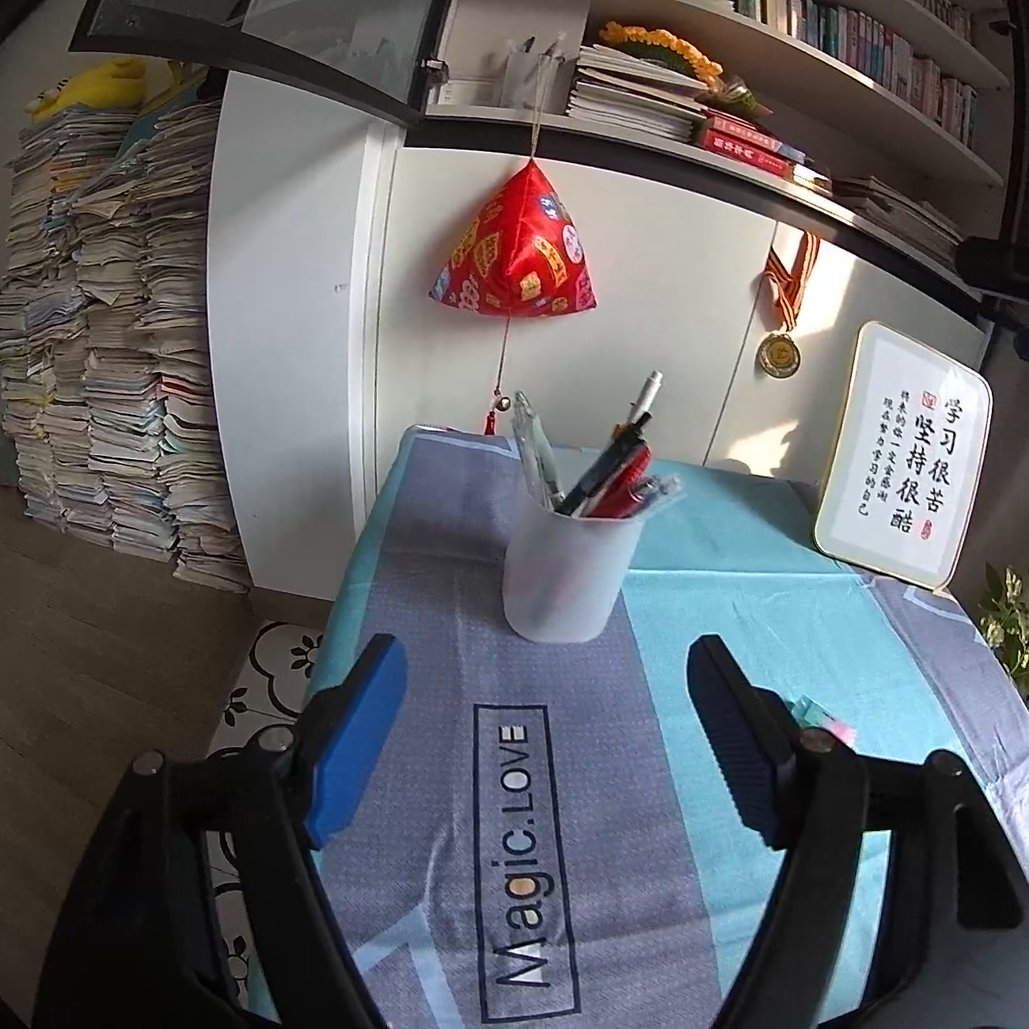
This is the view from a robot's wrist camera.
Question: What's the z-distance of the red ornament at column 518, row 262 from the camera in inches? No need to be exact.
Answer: 17 inches

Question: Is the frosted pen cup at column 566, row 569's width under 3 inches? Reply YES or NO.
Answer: YES

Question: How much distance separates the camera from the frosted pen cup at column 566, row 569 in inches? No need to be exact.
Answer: 10 inches

